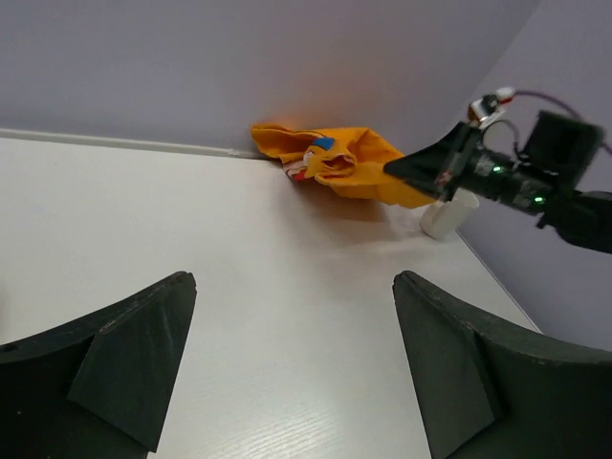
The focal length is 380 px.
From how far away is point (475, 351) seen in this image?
7.8cm

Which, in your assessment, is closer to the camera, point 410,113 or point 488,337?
point 488,337

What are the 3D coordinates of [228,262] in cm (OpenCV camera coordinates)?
(-11.6, 3.9, 53.8)

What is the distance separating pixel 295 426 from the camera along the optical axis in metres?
0.419

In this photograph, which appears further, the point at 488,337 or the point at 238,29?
the point at 238,29

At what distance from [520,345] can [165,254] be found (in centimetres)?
49.0

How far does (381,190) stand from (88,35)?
0.493m

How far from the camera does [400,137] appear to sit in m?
0.947

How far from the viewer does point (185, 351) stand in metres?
0.425

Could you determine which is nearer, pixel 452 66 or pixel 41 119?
pixel 41 119

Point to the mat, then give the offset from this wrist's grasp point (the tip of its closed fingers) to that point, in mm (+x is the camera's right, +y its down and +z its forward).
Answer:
(335,162), offset (52, -143, 504)

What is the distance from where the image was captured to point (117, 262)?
1.523 ft

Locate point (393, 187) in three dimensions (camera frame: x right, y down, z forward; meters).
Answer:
(0.143, -0.080, 0.632)

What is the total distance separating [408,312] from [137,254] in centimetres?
43.8

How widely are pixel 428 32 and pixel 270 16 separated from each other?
13.31 inches

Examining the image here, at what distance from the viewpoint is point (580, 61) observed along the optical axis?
0.741 m

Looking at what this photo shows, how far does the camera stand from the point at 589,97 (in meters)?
0.731

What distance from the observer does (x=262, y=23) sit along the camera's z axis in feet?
1.939
